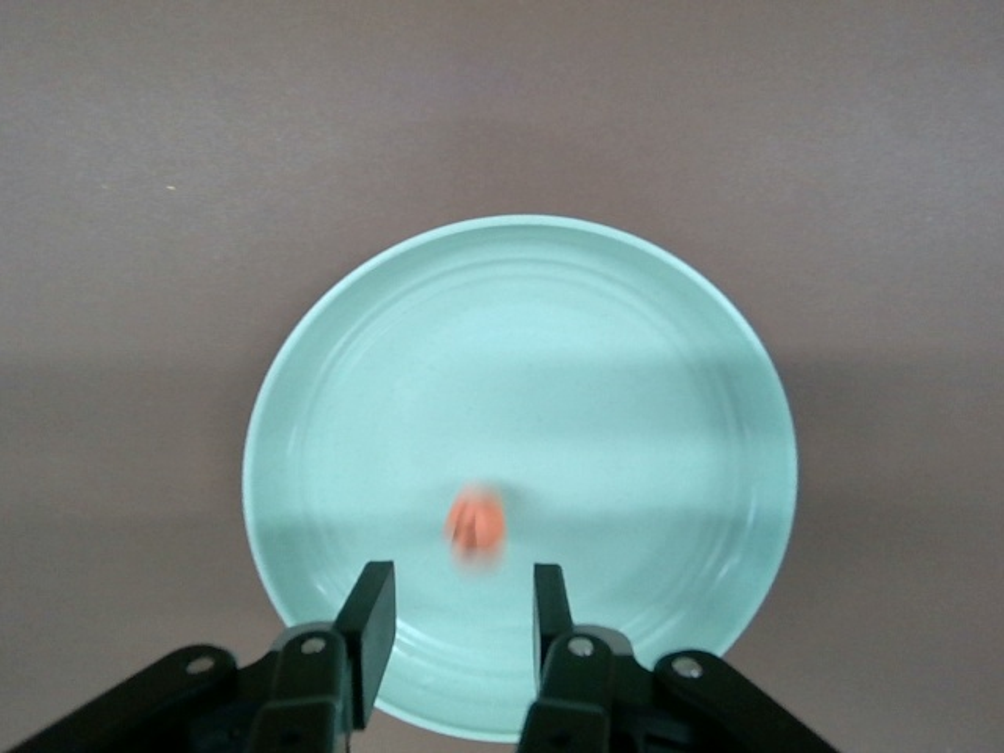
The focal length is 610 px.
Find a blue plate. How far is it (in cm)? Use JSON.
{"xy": [545, 360], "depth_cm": 22.8}
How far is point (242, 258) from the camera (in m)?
0.226
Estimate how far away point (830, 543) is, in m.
0.251
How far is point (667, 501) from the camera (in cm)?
24.0
